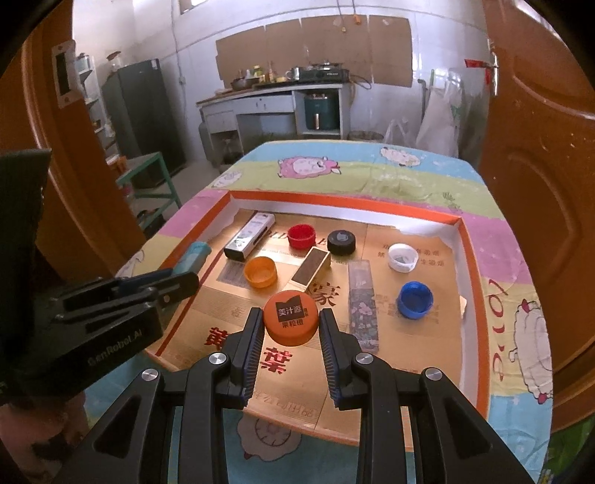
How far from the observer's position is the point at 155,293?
11.7 centimetres

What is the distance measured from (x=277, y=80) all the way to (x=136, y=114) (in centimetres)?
147.8

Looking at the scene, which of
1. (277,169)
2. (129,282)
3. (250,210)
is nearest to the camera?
(129,282)

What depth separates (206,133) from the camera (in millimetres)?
1849

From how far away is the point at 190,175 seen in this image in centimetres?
220.7

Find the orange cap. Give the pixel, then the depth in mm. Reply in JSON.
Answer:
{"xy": [291, 318], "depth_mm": 116}

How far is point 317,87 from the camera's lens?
1194 mm

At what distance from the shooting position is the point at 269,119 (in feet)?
5.711

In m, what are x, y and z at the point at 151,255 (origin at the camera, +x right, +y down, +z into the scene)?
(-0.193, 0.000, 0.271)

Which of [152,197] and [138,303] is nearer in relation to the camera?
[138,303]

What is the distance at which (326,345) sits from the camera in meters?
0.092

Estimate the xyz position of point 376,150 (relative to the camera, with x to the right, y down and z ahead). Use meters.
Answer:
(0.182, -0.226, 0.439)

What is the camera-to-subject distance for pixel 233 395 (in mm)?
64

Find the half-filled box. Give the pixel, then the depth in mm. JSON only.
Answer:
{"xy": [472, 261], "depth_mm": 167}

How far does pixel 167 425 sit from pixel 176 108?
3.018m

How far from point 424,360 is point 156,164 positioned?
2702 mm

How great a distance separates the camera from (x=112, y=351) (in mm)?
67

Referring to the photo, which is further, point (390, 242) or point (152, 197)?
point (152, 197)

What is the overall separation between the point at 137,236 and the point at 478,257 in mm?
465
